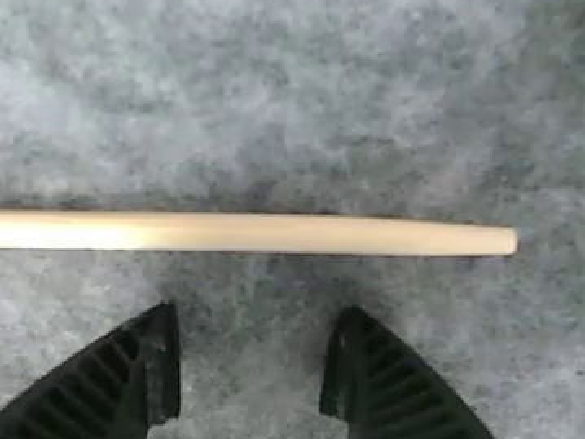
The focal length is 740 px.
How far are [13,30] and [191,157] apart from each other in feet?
0.101

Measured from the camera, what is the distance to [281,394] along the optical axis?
0.126 m

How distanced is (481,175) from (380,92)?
0.020m

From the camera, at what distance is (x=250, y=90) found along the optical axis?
4.18 inches

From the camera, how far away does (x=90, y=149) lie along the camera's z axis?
10.7 centimetres

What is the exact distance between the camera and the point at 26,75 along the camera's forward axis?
102 millimetres

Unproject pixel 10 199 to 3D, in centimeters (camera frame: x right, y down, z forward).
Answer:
(-4.3, -0.3, 10.8)

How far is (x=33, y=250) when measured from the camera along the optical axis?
113mm

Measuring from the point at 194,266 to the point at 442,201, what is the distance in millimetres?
39

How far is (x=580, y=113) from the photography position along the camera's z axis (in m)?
0.113

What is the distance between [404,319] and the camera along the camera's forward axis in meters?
0.123

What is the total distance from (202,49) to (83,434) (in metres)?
0.054

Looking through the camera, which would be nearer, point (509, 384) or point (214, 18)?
point (214, 18)

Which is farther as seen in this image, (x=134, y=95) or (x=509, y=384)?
(x=509, y=384)

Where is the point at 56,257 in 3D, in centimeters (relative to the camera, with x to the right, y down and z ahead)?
(-3.7, 0.6, 11.3)

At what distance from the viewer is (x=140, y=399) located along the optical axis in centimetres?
10.7

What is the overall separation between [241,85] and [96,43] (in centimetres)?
2.1

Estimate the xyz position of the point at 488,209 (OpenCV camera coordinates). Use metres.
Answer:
(0.030, -0.002, 0.117)

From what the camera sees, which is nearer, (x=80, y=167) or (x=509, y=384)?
(x=80, y=167)

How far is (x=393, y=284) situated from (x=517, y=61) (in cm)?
3.8

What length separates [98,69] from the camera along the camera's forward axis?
0.336 feet
